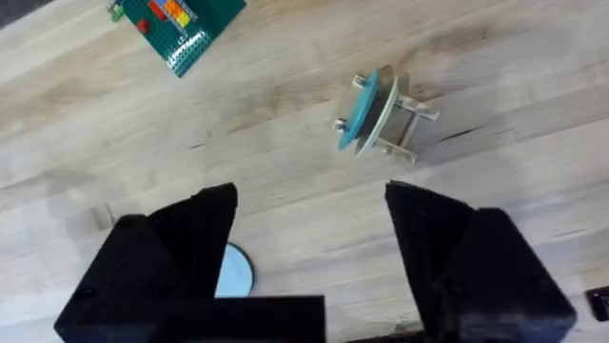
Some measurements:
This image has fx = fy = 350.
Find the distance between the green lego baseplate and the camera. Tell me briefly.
Roughly 55.8 centimeters from the viewpoint.

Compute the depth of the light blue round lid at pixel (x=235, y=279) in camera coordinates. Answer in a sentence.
Its depth is about 59.2 centimeters.

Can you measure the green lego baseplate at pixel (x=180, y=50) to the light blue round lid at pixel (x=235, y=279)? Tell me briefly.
About 39.0 centimeters.

